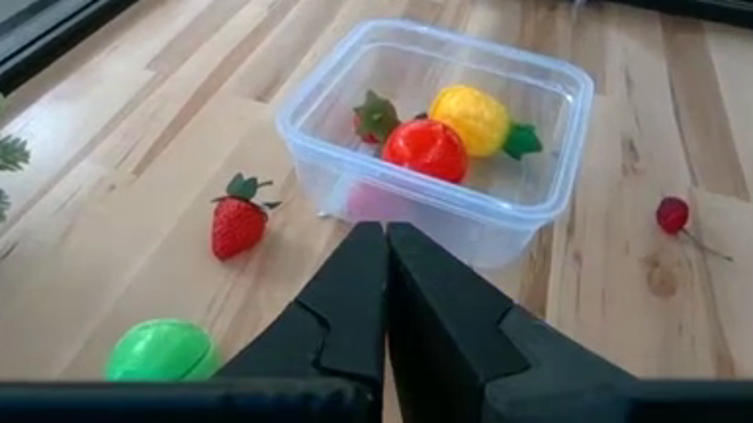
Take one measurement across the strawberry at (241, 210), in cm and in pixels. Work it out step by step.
Actual span ≈ 5.4 cm
Edges: (219, 257), (257, 177)
Span in the image = √((257 - 219)² + (257 - 177)²) = 89 px
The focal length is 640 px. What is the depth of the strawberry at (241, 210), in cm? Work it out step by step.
Depth = focal length × actual span / span in the image = 640 × 5.4 / 89 = 38.8 cm
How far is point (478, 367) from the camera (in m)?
0.061
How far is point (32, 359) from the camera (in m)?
0.311
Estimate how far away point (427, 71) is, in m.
0.484
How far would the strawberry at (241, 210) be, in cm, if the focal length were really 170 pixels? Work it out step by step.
Depth = focal length × actual span / span in the image = 170 × 5.4 / 89 = 10.3 cm
